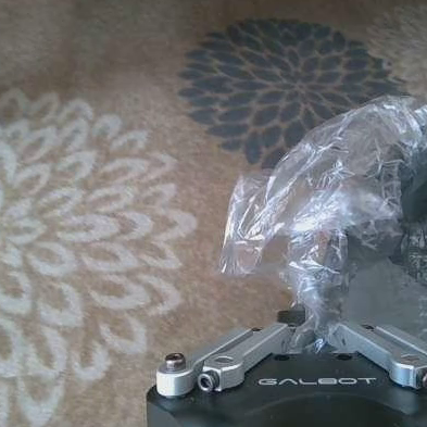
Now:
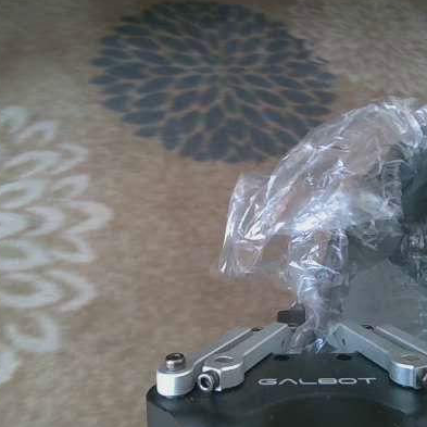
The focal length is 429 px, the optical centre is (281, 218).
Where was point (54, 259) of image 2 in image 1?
[144, 263]
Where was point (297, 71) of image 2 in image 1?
[374, 90]
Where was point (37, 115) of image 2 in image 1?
[130, 124]
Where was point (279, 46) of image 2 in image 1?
[358, 65]
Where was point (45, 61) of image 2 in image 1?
[138, 73]
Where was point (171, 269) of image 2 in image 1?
[252, 282]
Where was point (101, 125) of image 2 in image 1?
[188, 136]
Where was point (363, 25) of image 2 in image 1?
out of view
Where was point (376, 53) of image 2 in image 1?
out of view
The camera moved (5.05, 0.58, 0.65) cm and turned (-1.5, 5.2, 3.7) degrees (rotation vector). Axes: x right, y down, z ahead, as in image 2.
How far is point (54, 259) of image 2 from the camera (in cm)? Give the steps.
Match in image 1: (144, 263)
Lens distortion: small
With the camera's turn undone = (144, 263) rotated by (1.5, -5.2, -3.7) degrees = (103, 263)
Parallax in x = 103 - 54 = 49 px
Pixels from centre = 103 - 281 = -178 px
Depth = (focal length · move right - pixels from centre · move ahead) / parallax = (429 · 5.05 - (-178) · 0.65) / 49 = (2166.45 - (-115.7)) / 49 = 2282.15 / 49 = 46.6 cm
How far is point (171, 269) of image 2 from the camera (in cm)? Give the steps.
Match in image 1: (252, 282)
Lens distortion: small
With the camera's turn undone = (252, 282) rotated by (1.5, -5.2, -3.7) degrees = (217, 274)
Parallax in x = 217 - 171 = 46 px
Pixels from centre = 217 - 281 = -64 px
Depth = (focal length · move right - pixels from centre · move ahead) / parallax = (429 · 5.05 - (-64) · 0.65) / 46 = (2166.45 - (-41.6)) / 46 = 2208.05 / 46 = 48.0 cm
